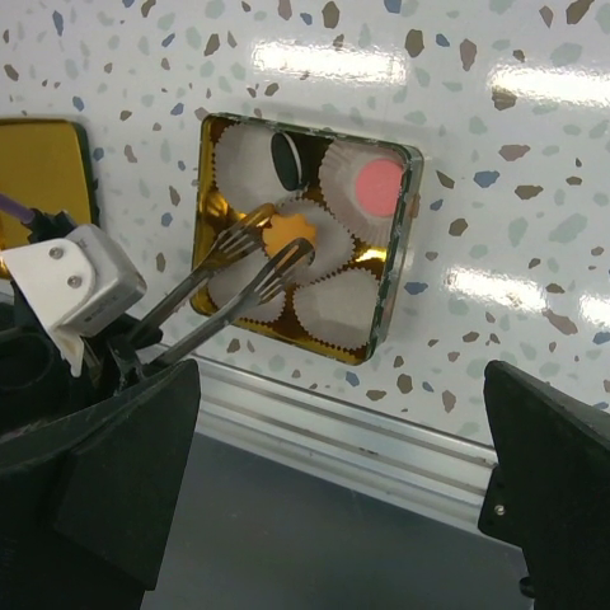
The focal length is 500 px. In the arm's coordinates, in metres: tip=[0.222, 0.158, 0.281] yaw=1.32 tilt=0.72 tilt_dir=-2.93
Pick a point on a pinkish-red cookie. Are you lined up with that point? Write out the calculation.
Pinkish-red cookie: pixel (378, 184)
Going straight down, the gripper lands at: (471, 257)
Gap right in the image ~ -0.073 m
Gap up in the image ~ 0.055 m
Image right, in the arm's axes = (cos(yaw), sin(yaw)) = (cos(1.32), sin(1.32)) = (0.248, 0.969)
Image up, in the arm's axes = (-sin(yaw), cos(yaw)) = (-0.969, 0.248)
Move = gap right * image right + gap up * image up = -0.073 * (0.248, 0.969) + 0.055 * (-0.969, 0.248) = (-0.071, -0.057) m
New position = tip + move = (0.222, 0.158) + (-0.071, -0.057) = (0.151, 0.101) m
Distance to move = sqrt((-0.071)**2 + (-0.057)**2) = 0.091 m
Lined up (within 0.02 m)? 0.091 >= 0.02, so no
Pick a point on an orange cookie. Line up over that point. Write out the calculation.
Orange cookie: pixel (289, 231)
Going straight down, the gripper lands at: (471, 257)
Gap right in the image ~ -0.147 m
Gap up in the image ~ 0.017 m
Image right, in the arm's axes = (cos(yaw), sin(yaw)) = (cos(1.32), sin(1.32)) = (0.248, 0.969)
Image up, in the arm's axes = (-sin(yaw), cos(yaw)) = (-0.969, 0.248)
Move = gap right * image right + gap up * image up = -0.147 * (0.248, 0.969) + 0.017 * (-0.969, 0.248) = (-0.053, -0.138) m
New position = tip + move = (0.222, 0.158) + (-0.053, -0.138) = (0.169, 0.020) m
Distance to move = sqrt((-0.053)**2 + (-0.138)**2) = 0.148 m
Lined up to begin with (within 0.02 m)? 0.148 >= 0.02, so no
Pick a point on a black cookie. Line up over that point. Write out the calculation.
Black cookie: pixel (286, 158)
Going straight down, the gripper lands at: (471, 257)
Gap right in the image ~ -0.141 m
Gap up in the image ~ 0.075 m
Image right, in the arm's axes = (cos(yaw), sin(yaw)) = (cos(1.32), sin(1.32)) = (0.248, 0.969)
Image up, in the arm's axes = (-sin(yaw), cos(yaw)) = (-0.969, 0.248)
Move = gap right * image right + gap up * image up = -0.141 * (0.248, 0.969) + 0.075 * (-0.969, 0.248) = (-0.108, -0.118) m
New position = tip + move = (0.222, 0.158) + (-0.108, -0.118) = (0.114, 0.040) m
Distance to move = sqrt((-0.108)**2 + (-0.118)**2) = 0.160 m
Lined up to begin with (within 0.02 m)? 0.160 >= 0.02, so no
